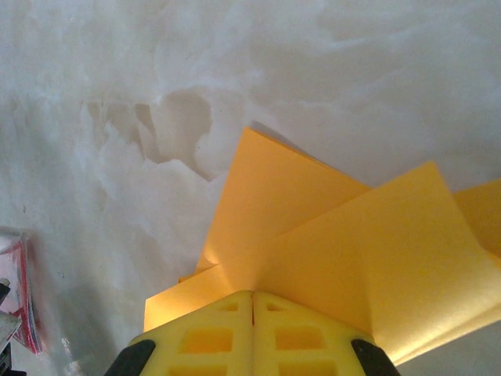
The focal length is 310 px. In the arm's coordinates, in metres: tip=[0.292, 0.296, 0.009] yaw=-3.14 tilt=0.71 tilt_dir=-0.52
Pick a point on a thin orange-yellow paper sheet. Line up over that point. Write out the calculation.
Thin orange-yellow paper sheet: at (388, 258)
Spot straight below the gripper: (255, 305)
Gap right in the picture ≈ 0.037 m
Gap up in the picture ≈ 0.022 m
Picture right, in the arm's axes = (cos(yaw), sin(yaw)) = (cos(-3.14), sin(-3.14)) = (-1.000, -0.002)
Picture up, in the arm's axes = (-sin(yaw), cos(yaw)) = (0.002, -1.000)
Move = gap right × picture right + gap up × picture up = 0.037 × (-1.000, -0.002) + 0.022 × (0.002, -1.000) = (-0.037, -0.022) m
Target = tip + move = (0.292, 0.296) + (-0.037, -0.022) = (0.255, 0.274) m
Distance to move = √((-0.037)² + (-0.022)²) = 0.043 m
Lined up before the move (within 0.02 m)? 0.043 ≥ 0.02, so no
